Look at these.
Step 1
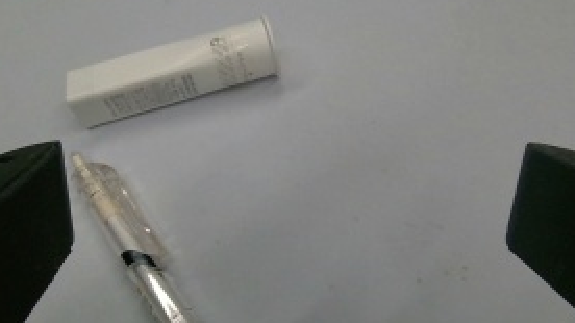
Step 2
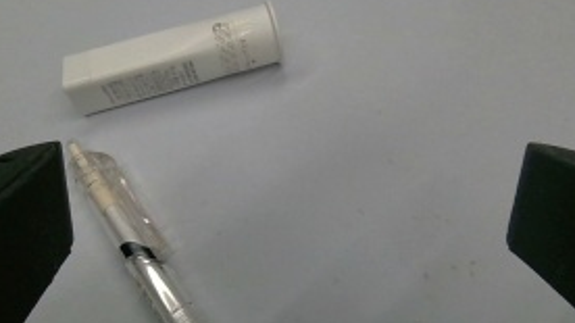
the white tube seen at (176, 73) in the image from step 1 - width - 25 mm
